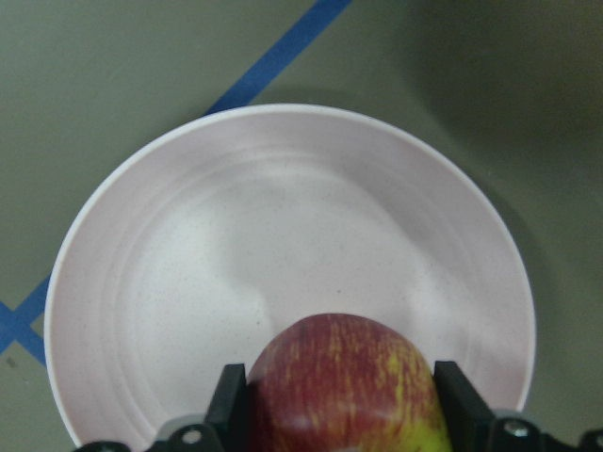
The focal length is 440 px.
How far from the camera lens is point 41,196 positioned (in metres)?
0.192

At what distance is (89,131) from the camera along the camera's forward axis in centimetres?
18.7

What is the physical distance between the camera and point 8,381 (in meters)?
0.208

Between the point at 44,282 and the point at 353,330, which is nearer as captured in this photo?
the point at 353,330

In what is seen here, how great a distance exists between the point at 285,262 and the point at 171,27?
10.9 centimetres

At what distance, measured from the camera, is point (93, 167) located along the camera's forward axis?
0.190 metres

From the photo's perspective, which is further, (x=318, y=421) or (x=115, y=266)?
(x=115, y=266)

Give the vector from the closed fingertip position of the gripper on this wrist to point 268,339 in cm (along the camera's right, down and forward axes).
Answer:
(-2.9, -0.6, 4.0)

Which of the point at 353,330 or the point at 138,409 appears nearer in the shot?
the point at 353,330

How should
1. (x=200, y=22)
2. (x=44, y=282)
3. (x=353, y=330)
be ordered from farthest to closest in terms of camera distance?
(x=44, y=282) > (x=200, y=22) > (x=353, y=330)

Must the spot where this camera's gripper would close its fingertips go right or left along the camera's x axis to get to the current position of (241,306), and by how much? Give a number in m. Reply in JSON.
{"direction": "left", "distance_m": 0.041}

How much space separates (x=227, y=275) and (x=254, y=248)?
1.8cm

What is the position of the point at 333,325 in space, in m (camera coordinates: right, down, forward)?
(0.010, 0.037, 0.163)

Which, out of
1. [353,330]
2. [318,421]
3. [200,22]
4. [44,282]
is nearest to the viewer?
[318,421]

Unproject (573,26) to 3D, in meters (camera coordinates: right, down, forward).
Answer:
(0.111, -0.082, 0.180)

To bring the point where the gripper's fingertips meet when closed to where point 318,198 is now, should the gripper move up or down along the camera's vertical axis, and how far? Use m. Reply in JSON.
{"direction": "up", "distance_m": 0.070}

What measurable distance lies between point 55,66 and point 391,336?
17.5cm

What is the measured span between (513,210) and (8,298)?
0.234m

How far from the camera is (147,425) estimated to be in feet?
0.668

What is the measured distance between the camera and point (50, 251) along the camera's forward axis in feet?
0.646

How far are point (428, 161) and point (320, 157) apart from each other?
0.043 m

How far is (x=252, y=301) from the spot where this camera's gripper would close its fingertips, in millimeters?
56

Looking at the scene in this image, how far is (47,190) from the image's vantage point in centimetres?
19.2

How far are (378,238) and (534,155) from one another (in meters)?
0.077

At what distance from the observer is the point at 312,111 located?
160 millimetres

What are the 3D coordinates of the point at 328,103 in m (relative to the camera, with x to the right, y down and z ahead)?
(0.010, -0.052, 0.185)

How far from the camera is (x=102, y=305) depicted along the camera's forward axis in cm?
18.9
